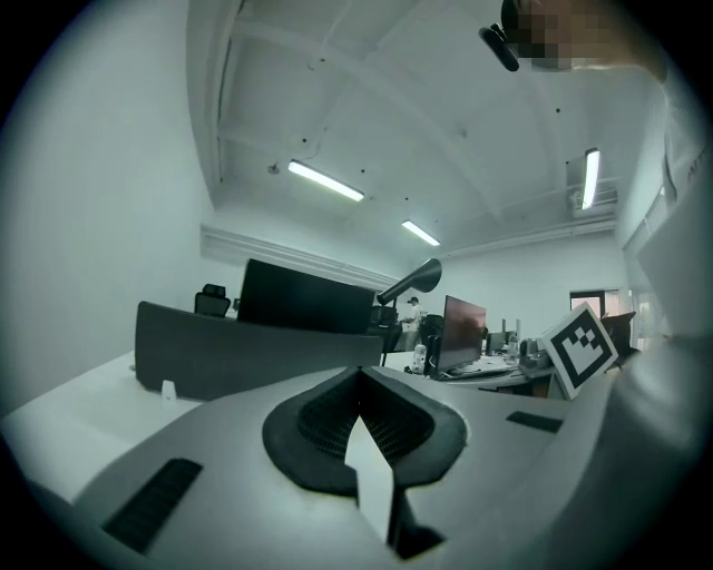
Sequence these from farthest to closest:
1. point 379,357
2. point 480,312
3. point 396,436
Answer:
point 480,312
point 379,357
point 396,436

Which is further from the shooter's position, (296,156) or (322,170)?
(322,170)

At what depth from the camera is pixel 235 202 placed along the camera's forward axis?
266.1 centimetres

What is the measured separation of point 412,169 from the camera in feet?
8.00

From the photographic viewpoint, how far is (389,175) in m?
2.63

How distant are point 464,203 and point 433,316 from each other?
2439 millimetres

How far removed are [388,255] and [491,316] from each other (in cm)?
290.3

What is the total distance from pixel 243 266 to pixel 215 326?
3.22 meters

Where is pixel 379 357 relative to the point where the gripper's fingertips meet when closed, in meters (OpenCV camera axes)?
(0.077, 0.243, 0.524)

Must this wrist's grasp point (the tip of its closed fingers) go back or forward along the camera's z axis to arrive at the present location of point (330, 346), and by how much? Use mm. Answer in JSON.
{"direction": "forward", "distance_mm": 424}

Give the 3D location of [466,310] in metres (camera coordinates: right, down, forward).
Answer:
(0.595, 0.145, 0.824)

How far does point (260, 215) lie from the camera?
290.0 cm

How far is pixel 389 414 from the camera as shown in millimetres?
73

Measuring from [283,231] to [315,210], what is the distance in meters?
0.88

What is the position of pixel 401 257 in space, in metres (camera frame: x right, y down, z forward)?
(1.242, -0.742, 4.660)

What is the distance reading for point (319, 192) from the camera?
3116mm

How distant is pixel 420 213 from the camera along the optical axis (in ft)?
11.31

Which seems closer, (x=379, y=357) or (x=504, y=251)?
(x=379, y=357)

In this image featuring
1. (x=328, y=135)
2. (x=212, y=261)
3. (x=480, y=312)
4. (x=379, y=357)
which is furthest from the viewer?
(x=212, y=261)

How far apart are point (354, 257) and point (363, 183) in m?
1.65

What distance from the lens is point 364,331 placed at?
2.751ft

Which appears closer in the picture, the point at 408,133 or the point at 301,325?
the point at 301,325

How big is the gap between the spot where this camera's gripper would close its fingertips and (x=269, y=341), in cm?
43.3

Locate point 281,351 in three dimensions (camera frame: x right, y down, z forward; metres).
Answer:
(-0.226, 0.200, 0.451)

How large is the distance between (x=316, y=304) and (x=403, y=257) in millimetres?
4360

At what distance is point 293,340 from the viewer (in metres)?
0.47

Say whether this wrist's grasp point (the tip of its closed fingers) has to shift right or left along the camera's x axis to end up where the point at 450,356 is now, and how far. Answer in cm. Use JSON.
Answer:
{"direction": "right", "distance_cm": 45.2}
